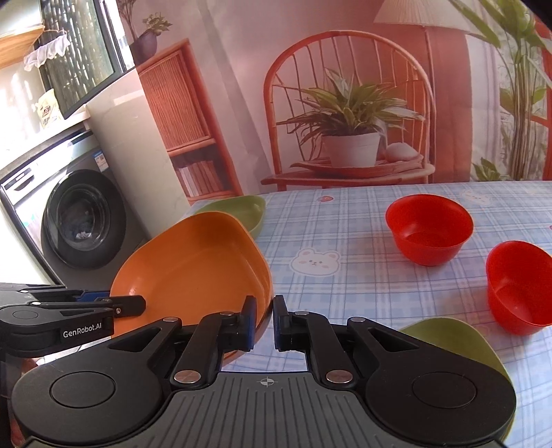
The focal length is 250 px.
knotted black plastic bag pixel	Not in frame
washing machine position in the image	(79, 221)
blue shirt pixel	Blue shirt not visible
